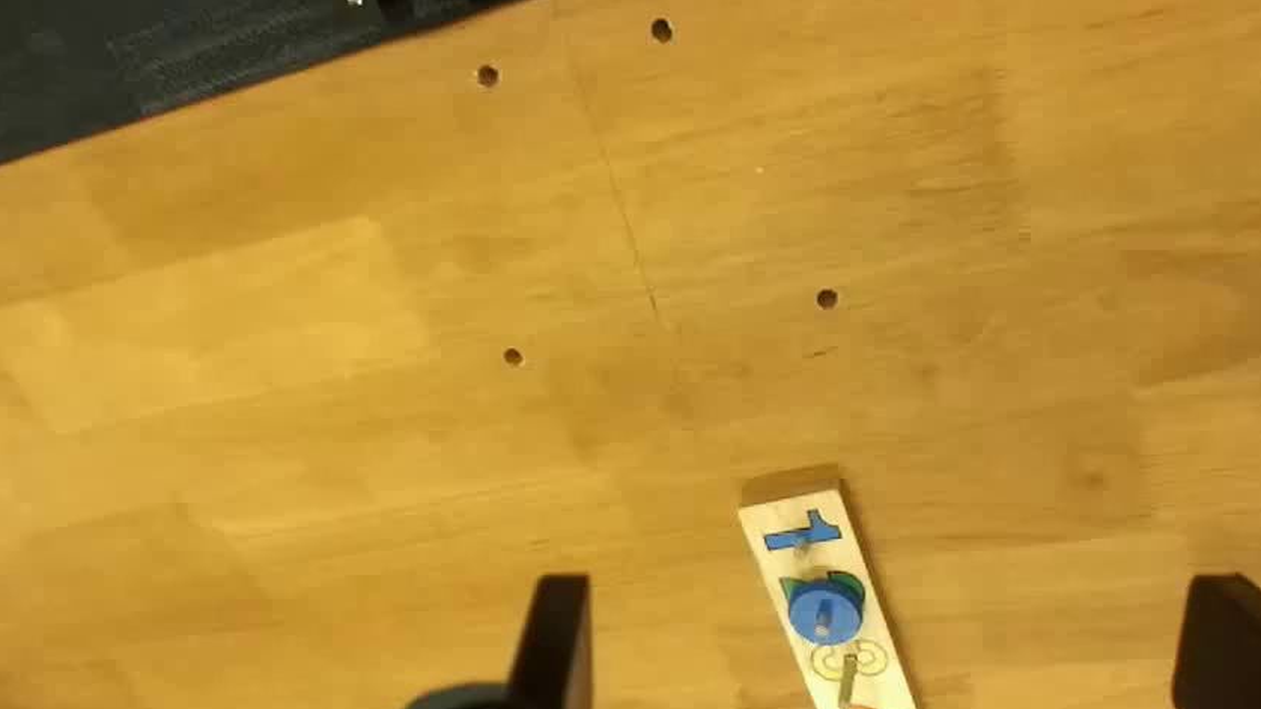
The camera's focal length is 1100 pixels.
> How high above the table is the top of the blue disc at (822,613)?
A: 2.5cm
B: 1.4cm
A: 2.5cm
